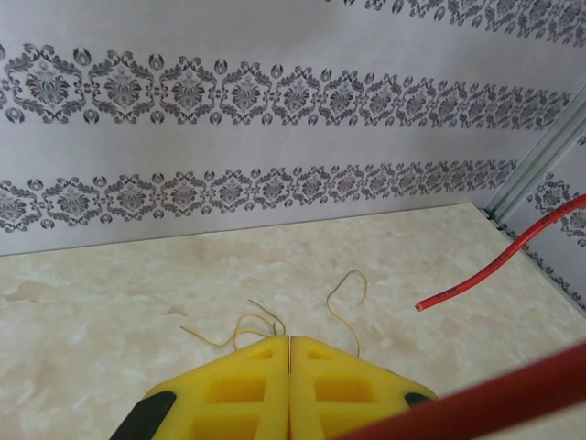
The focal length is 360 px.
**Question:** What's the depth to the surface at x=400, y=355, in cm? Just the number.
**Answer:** 43.5

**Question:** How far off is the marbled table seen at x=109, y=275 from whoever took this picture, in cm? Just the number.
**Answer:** 42.0

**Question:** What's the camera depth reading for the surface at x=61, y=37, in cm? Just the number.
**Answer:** 28.6

